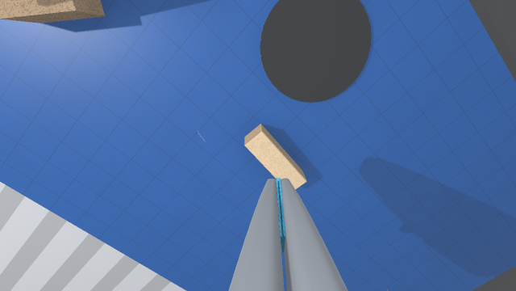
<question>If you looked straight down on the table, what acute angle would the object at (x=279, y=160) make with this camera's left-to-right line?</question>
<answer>50 deg</answer>
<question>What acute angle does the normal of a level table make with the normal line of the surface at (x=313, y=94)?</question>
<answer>0 deg</answer>
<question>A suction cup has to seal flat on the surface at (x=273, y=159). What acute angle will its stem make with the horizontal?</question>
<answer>90 deg</answer>
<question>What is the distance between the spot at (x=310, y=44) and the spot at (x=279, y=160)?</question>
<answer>4 inches</answer>
